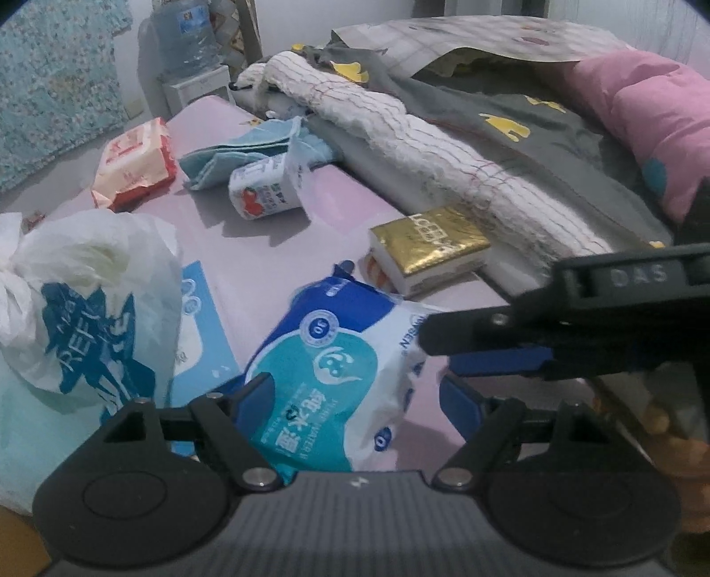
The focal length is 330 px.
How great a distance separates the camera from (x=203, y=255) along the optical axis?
28.1 centimetres

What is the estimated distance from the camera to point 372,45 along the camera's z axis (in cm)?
43.3

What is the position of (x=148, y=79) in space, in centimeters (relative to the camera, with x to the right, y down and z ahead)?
(-102.7, -108.7, 111.0)

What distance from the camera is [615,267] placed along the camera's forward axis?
0.293ft

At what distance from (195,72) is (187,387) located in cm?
154.5

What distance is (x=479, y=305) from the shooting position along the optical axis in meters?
0.24

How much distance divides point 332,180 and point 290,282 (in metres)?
0.13

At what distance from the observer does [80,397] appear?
0.380ft

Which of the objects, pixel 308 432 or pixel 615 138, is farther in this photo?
pixel 615 138

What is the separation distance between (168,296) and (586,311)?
21.2cm

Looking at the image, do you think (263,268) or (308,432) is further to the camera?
(263,268)

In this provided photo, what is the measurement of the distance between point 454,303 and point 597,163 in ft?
1.02

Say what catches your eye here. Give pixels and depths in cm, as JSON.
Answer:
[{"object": "pink table", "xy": [266, 249], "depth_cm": 27.8}, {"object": "blue wipes pack", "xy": [342, 369], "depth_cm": 15.4}, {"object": "white bag", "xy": [84, 302], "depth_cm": 12.7}, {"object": "gold pack", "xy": [431, 249], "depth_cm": 22.7}]

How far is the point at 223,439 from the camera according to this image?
0.238 feet

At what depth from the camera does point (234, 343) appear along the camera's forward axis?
231 mm

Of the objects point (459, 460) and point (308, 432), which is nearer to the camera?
point (459, 460)

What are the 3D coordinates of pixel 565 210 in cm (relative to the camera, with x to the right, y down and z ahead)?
(16.6, -7.3, 22.2)

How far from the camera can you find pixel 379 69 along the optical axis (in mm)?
345
